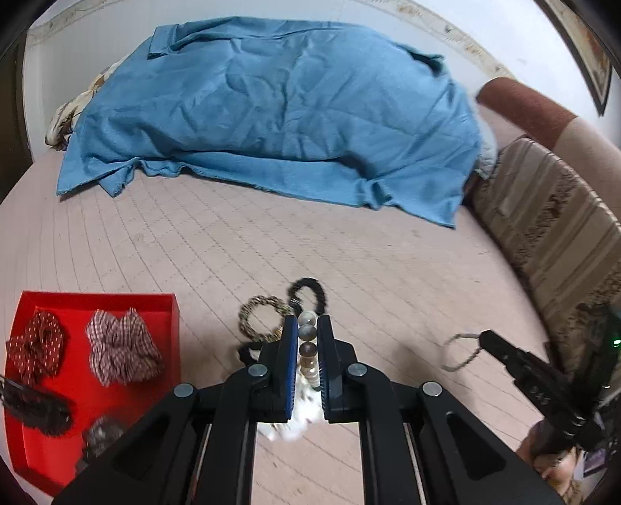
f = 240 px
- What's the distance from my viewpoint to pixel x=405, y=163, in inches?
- Around 19.9 in
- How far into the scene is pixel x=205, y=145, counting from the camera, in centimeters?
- Around 39.3 cm
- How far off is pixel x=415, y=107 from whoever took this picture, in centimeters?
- Around 40.5 cm
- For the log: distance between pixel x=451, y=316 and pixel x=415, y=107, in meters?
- Around 0.410 m
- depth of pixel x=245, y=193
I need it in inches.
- Around 16.0 in
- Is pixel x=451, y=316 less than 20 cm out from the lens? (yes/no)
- No
